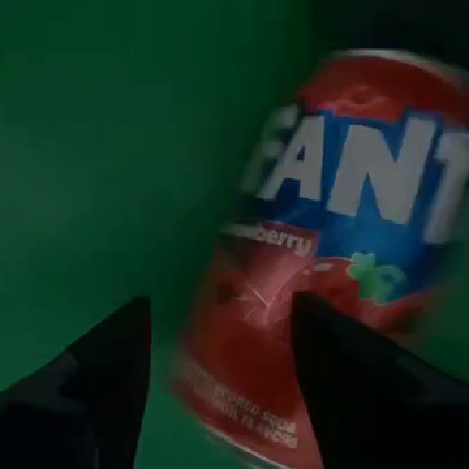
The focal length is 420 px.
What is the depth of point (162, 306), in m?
0.168
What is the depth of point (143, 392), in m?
0.091
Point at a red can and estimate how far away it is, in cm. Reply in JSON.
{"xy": [322, 248], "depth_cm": 11.4}
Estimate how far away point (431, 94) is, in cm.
11.4
